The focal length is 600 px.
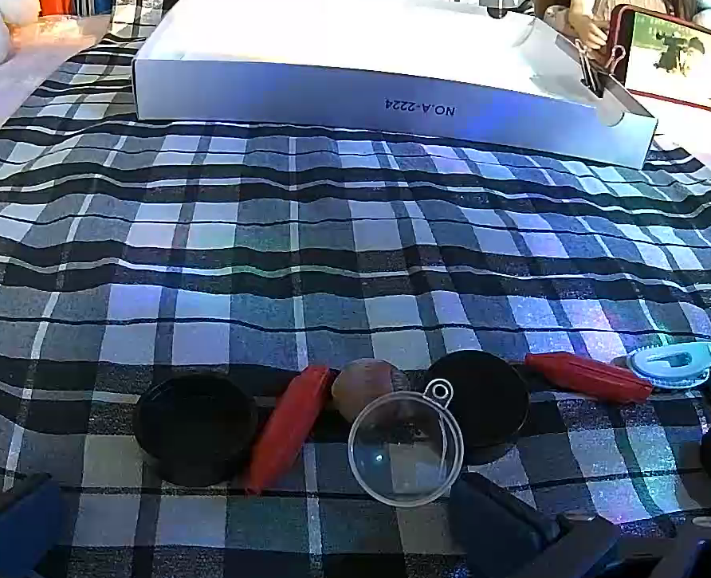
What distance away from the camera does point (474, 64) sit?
17.05 inches

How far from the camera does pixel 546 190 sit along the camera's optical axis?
0.954 ft

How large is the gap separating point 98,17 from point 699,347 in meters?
0.536

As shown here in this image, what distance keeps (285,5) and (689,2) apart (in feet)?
1.371

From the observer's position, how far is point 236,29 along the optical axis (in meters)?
0.437

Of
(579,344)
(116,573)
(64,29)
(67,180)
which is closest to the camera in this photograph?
(116,573)

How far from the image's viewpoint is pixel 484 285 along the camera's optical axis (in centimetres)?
22.3

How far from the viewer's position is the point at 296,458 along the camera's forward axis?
15.9 centimetres

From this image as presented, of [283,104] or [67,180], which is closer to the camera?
[67,180]

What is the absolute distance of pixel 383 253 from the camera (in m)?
0.231

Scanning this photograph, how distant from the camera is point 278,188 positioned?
0.260m

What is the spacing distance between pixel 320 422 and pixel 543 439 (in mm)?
69

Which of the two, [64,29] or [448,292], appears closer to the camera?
[448,292]

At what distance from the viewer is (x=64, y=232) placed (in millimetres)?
221

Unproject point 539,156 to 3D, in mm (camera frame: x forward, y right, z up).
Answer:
(324, 106, 76)

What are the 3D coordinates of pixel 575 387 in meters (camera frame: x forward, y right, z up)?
(0.185, 0.073, -0.031)

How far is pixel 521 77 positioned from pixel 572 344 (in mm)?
294

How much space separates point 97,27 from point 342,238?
0.387 m

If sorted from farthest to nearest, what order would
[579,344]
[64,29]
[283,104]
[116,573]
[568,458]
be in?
[64,29] > [283,104] > [579,344] > [568,458] > [116,573]

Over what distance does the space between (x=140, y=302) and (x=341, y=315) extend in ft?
0.226

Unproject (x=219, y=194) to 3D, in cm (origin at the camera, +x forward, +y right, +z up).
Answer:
(25.4, -5.9, 4.2)

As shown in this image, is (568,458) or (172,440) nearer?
(172,440)

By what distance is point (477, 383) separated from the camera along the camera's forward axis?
0.174m
